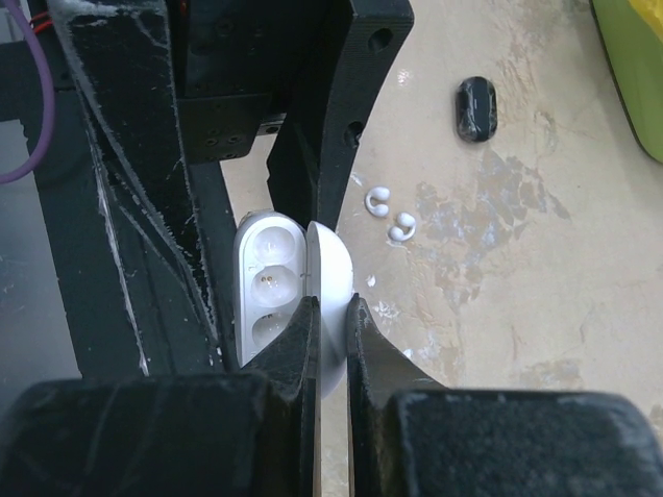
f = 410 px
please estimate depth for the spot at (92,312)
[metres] Somewhere near 0.338 metres.
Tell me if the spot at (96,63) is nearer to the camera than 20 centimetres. yes
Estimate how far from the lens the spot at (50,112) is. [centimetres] 31.3 centimetres, roughly.
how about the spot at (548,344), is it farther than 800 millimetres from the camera no
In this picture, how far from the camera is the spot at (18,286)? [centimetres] That's 33.2 centimetres.
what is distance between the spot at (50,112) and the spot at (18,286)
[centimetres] I get 14.1 centimetres.
